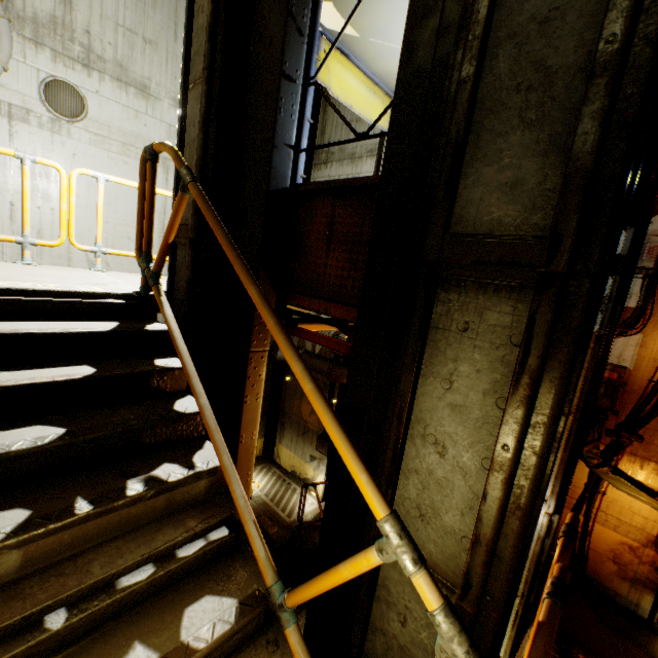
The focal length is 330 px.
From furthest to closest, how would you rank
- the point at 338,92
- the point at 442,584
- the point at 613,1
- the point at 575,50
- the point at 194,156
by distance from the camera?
the point at 338,92 > the point at 194,156 > the point at 442,584 > the point at 575,50 > the point at 613,1

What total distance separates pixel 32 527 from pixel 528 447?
2343mm

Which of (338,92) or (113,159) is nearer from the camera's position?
(338,92)

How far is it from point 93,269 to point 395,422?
4936mm

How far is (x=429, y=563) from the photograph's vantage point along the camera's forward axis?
5.45 ft

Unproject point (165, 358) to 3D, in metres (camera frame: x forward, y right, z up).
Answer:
(2.91, -1.45, -0.26)

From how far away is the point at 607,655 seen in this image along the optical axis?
5238mm

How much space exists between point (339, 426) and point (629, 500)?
7669mm

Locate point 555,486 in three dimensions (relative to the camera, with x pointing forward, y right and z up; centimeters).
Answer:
(463, 319, -222)

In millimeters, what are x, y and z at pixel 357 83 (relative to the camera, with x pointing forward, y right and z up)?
(4578, 393, 3412)

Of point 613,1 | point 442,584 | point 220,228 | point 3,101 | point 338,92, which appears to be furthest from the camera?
point 3,101

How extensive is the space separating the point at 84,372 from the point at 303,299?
190cm

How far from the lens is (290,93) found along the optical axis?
2951 mm

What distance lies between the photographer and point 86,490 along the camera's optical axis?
6.22 ft

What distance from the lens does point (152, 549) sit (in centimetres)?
186

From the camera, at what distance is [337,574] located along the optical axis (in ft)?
4.85

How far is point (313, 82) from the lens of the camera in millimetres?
3148

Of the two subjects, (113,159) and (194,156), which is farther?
(113,159)

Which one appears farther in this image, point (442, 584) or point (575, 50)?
point (442, 584)

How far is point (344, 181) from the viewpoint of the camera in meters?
2.97

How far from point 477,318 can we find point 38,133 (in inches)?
372

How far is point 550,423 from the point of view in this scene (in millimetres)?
1311

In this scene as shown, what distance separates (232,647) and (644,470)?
296 inches
